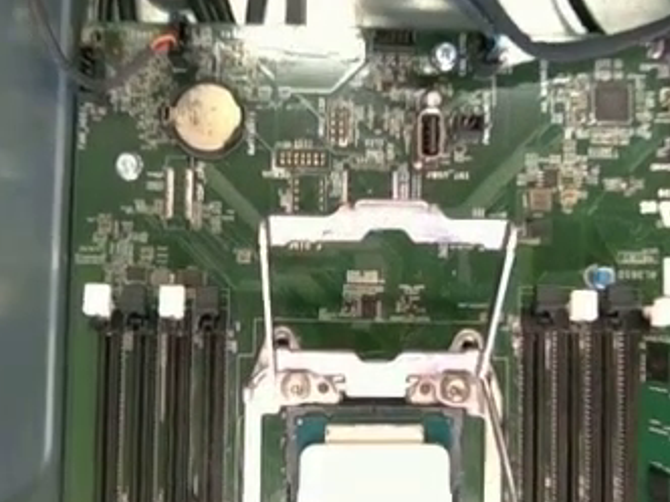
What distance is the spot at pixel (144,394) from the camera at? (Unit: millimetres) Just the number. Answer: 234
What's the as-the-crow-flies distance from the spot at pixel (146,132) to the spot at pixel (144,394)? (Unit: millimetres) Just the number. Answer: 78
Report the depth value at the spot at pixel (146,132). (Unit: millimetres) Just the number. Answer: 241
The spot at pixel (479,394) is how far from the spot at pixel (469,396)? (Unit: millimetres) Just the number. Answer: 5
Camera distance of the spot at pixel (469,396)? (Unit: millimetres) Just the number. Answer: 232
